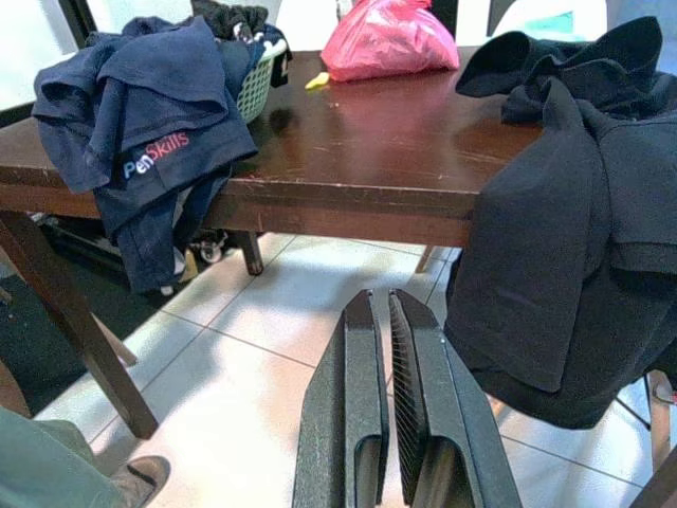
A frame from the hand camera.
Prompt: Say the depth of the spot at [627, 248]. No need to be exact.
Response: Around 31 centimeters.

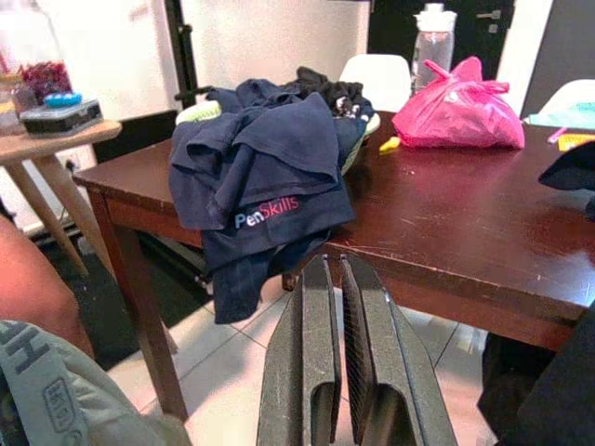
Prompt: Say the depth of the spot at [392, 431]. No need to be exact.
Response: Around 7 centimeters.

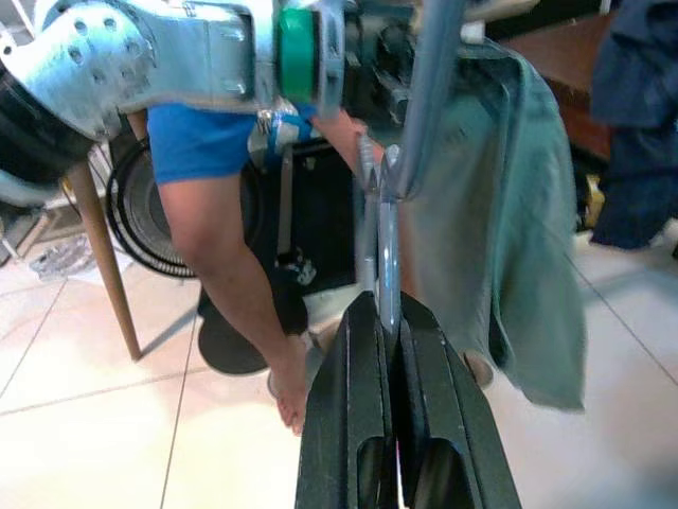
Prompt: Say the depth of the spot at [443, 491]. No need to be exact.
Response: Around 6 centimeters.

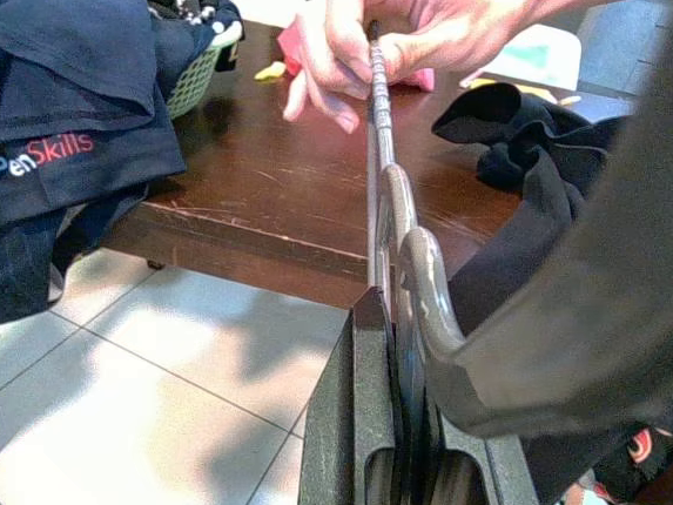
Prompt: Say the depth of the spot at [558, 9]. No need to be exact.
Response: Around 27 centimeters.

